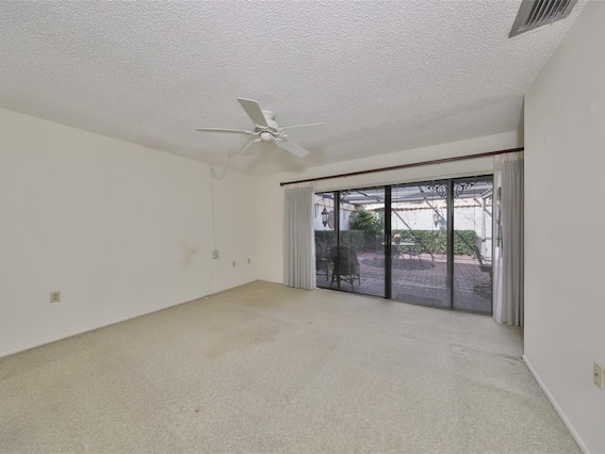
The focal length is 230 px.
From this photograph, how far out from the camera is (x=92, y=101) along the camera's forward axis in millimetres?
2018

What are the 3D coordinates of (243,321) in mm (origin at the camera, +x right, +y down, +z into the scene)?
(-739, 1184, 2852)

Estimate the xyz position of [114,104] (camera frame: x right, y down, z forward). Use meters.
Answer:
(-1.72, -1.12, 2.07)

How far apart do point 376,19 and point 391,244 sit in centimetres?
290

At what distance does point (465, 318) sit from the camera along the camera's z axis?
2857mm

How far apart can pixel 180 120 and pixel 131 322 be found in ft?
8.20

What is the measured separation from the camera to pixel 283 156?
3533mm

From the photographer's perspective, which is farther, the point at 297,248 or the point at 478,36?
the point at 297,248

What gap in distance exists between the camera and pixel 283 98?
1977 mm

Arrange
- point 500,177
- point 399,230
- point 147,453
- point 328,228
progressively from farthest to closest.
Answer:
point 328,228 → point 399,230 → point 500,177 → point 147,453

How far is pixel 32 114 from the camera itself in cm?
223

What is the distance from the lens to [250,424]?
1.38 meters

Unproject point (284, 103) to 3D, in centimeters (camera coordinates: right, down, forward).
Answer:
(-16, -112, 206)

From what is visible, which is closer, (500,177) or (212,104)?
(212,104)

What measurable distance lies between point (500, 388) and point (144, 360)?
9.38 feet

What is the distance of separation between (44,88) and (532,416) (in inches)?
166

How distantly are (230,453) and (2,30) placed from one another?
268 cm

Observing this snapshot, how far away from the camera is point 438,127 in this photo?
8.61 ft

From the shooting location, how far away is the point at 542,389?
1593mm

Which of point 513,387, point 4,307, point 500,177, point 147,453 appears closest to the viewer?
point 147,453

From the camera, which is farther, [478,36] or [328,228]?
[328,228]

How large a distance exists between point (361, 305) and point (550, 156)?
2.58m

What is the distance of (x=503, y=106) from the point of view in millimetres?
2174
